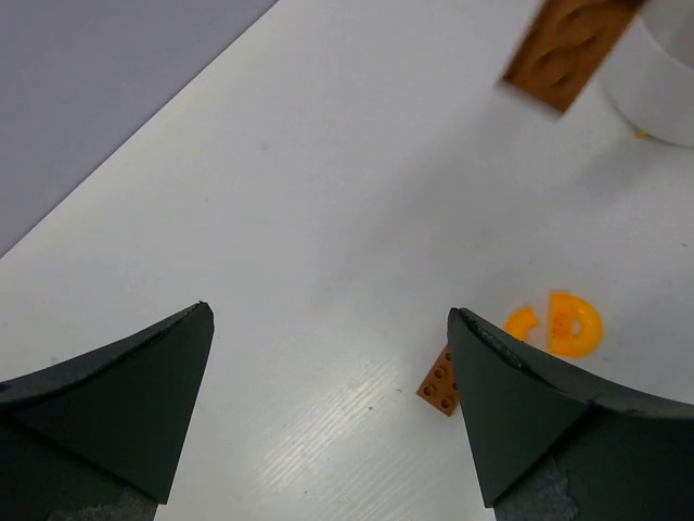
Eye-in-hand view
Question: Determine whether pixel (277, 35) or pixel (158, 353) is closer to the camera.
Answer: Pixel (158, 353)

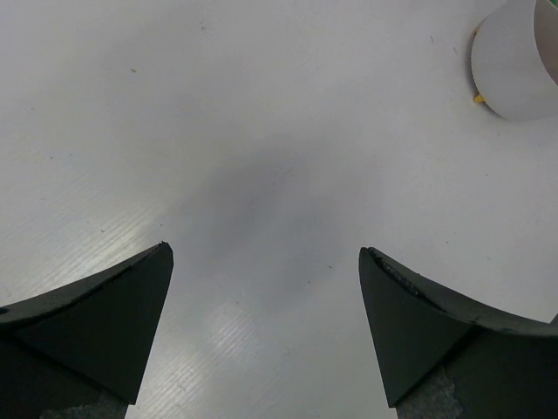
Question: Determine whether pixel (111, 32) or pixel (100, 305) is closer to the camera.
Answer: Pixel (100, 305)

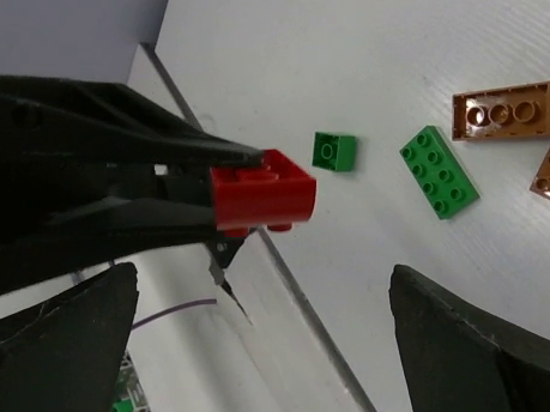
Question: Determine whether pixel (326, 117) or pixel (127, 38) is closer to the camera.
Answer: Pixel (326, 117)

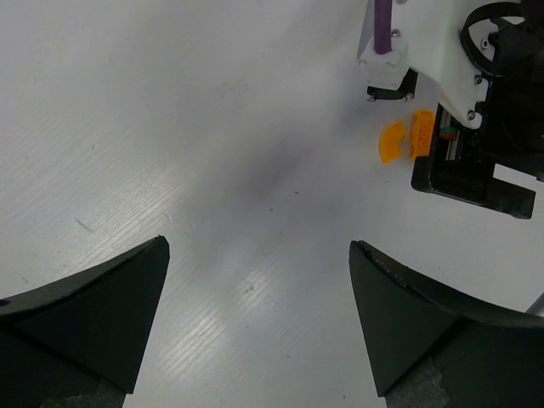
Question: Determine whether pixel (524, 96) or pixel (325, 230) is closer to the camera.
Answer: Pixel (524, 96)

